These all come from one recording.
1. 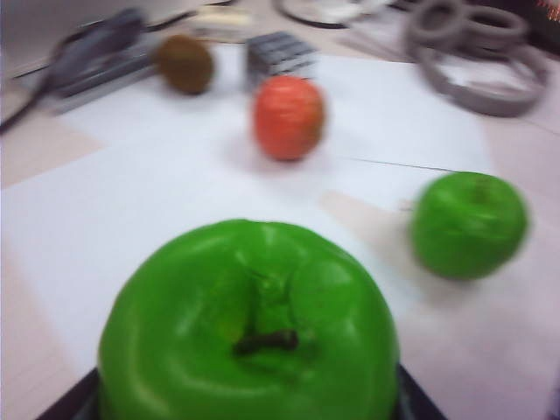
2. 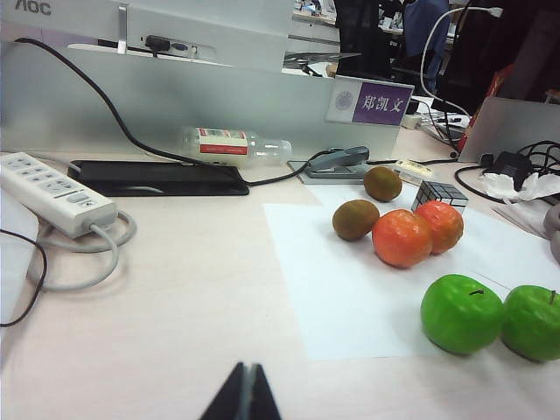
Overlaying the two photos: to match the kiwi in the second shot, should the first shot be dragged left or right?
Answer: Right.
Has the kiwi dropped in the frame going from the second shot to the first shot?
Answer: No.
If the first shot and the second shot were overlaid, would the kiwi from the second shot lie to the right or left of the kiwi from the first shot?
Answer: Right.
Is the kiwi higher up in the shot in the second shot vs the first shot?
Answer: No.
